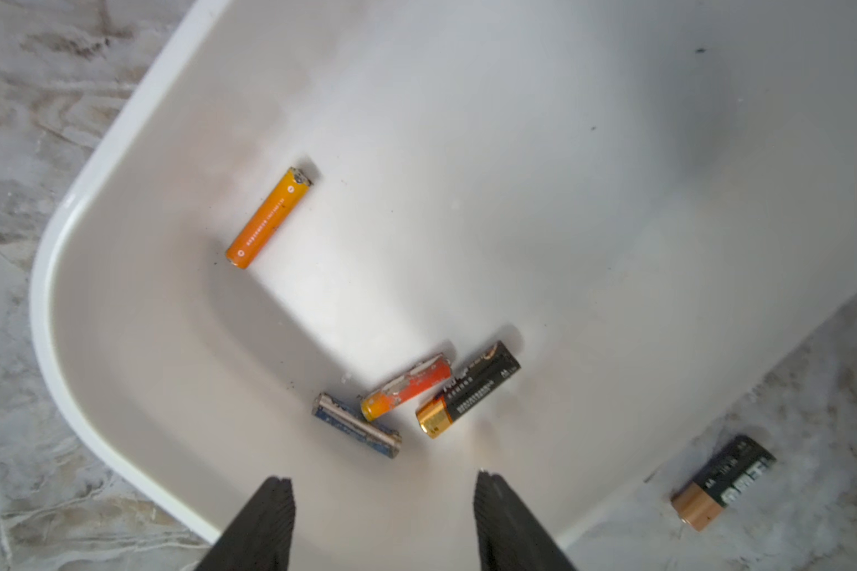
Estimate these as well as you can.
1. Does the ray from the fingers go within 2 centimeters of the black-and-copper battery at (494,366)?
no
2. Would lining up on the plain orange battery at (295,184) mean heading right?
no
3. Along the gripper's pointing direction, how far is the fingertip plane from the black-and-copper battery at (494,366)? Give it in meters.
0.065 meters
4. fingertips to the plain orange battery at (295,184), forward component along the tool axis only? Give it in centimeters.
8.1 centimeters
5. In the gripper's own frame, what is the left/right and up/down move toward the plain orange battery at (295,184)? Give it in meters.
left: 0.036 meters, then up: 0.055 meters
